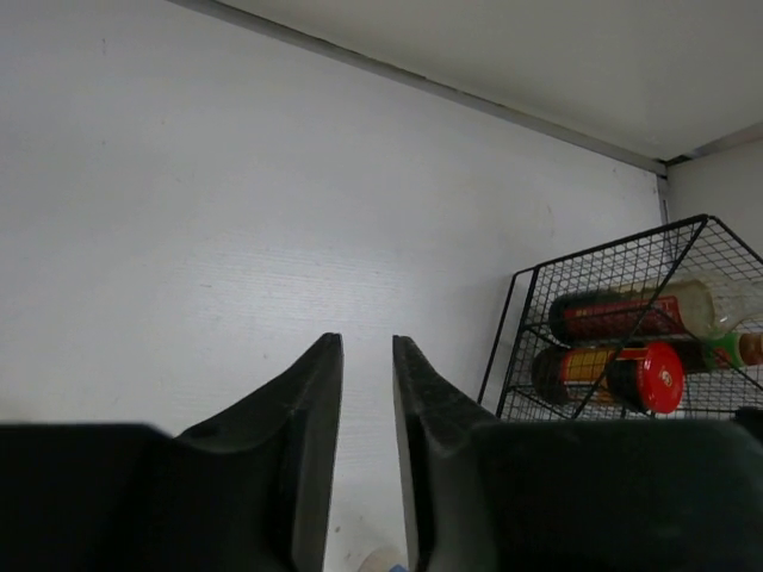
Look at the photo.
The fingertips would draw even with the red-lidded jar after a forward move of 114 millimetres.
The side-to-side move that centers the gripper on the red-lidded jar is 233 millimetres right.
